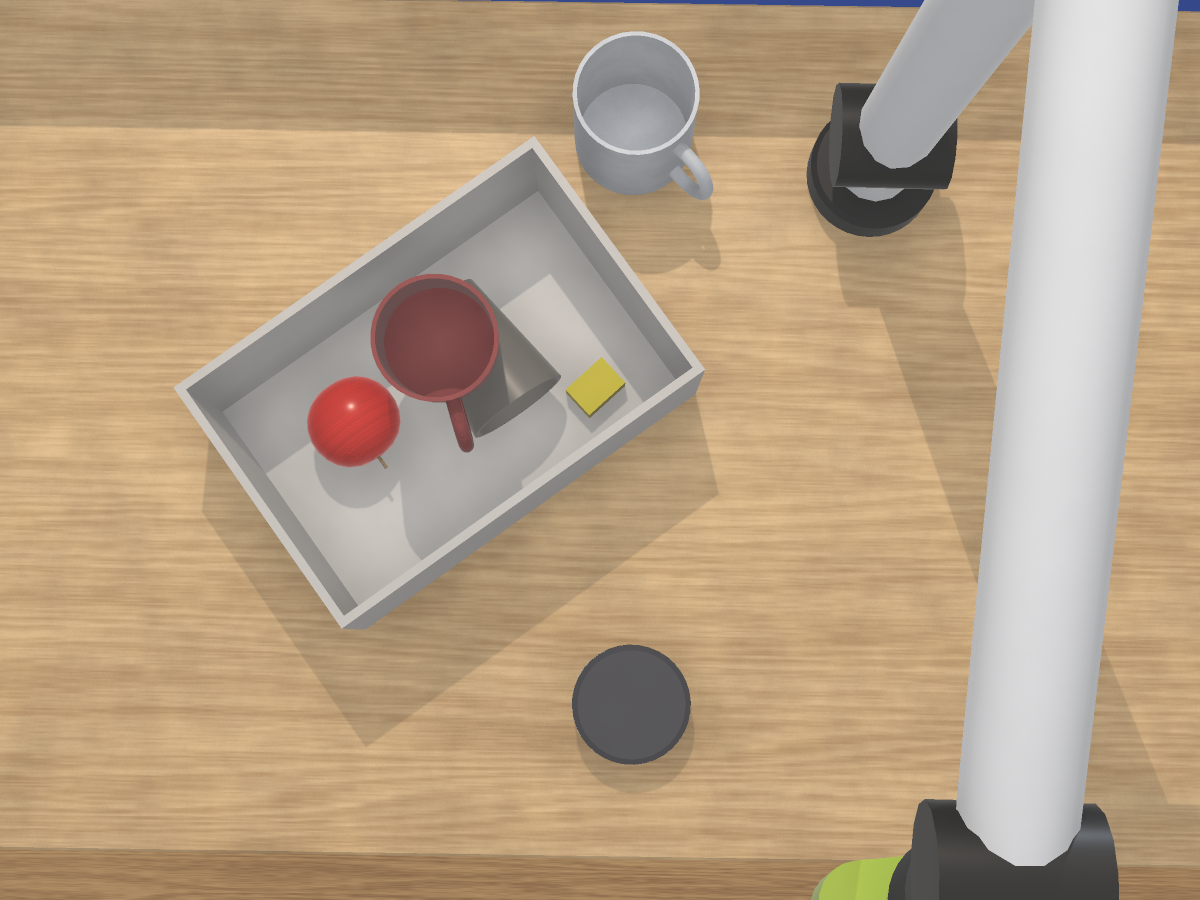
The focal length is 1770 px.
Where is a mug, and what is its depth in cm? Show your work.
Position in the image: (436, 343)
Endpoints: (407, 395), (490, 307)
Size in the image = √((490 − 407)² + (395 − 307)²) = 121 px
Real size ≈ 8.5 cm
Depth = focal length × real size ÷ size in the image = 1770 × 8.5 ÷ 121 = 124.3 cm
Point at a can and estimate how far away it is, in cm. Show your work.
Position in the image: (631, 704)
Endpoints: (631, 645), (631, 764)
Size in the image = 764 − 645 = 119 px
Real size ≈ 8.4 cm
Depth = focal length × real size ÷ size in the image = 1770 × 8.4 ÷ 119 = 124.9 cm
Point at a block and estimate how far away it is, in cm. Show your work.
Position in the image: (595, 387)
Endpoints: (577, 404), (613, 371)
Size in the image = √((613 − 577)² + (404 − 371)²) = 49 px
Real size ≈ 3.6 cm
Depth = focal length × real size ÷ size in the image = 1770 × 3.6 ÷ 49 = 130.0 cm
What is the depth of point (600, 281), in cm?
132.7
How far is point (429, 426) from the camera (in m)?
1.32
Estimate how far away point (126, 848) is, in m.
1.29
